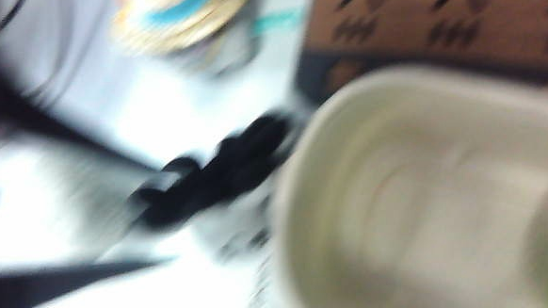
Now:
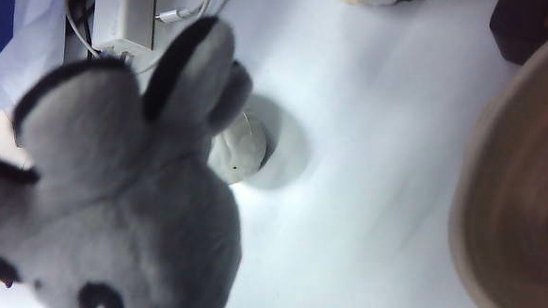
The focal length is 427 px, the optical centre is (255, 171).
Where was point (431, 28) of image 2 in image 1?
[257, 90]
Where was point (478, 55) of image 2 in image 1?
[296, 110]
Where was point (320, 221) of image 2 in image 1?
[190, 278]
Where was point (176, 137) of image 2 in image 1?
moved
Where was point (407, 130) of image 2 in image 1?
hidden
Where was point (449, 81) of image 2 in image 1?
hidden
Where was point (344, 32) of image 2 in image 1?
[186, 97]
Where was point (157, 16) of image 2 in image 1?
hidden
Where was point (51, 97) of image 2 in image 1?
moved
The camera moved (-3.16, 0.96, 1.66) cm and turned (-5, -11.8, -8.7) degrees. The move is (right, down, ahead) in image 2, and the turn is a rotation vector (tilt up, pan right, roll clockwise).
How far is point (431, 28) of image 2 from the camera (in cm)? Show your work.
Match in image 1: (257, 90)
Lens distortion: small
Without the rotation = (257, 90) rotated by (5, 11.8, 8.7) degrees = (363, 56)
Shift in x = 363 − 431 = -68 px
Pixels from centre = 363 − 255 = 108 px
Depth = (focal length × move right − pixels from centre × move ahead) / shift = (427 × (-3.16) − 108 × 1.66) / (-68) = (-1349.32 − 179.28) / (-68) = -1528.6 / (-68) = 22.5 cm
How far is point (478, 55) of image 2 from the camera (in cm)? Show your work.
Match in image 1: (296, 110)
Lens distortion: small
Without the rotation = (296, 110) rotated by (5, 11.8, 8.7) degrees = (401, 82)
Shift in x = 401 − 478 = -77 px
Pixels from centre = 401 − 255 = 146 px
Depth = (focal length × move right − pixels from centre × move ahead) / shift = (427 × (-3.16) − 146 × 1.66) / (-77) = (-1349.32 − 242.36) / (-77) = -1591.68 / (-77) = 20.7 cm
